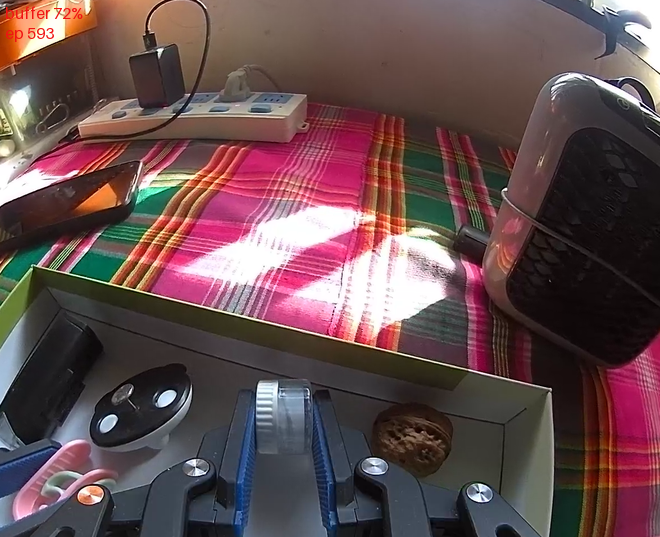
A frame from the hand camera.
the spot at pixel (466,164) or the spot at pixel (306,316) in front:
the spot at pixel (306,316)
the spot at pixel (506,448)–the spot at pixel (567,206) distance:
10.2 centimetres
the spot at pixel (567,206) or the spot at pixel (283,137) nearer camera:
the spot at pixel (567,206)
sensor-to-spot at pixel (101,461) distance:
10.1 centimetres
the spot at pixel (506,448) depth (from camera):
11.8 centimetres
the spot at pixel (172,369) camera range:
12.1 centimetres
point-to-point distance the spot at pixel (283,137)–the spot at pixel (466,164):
16.9 centimetres
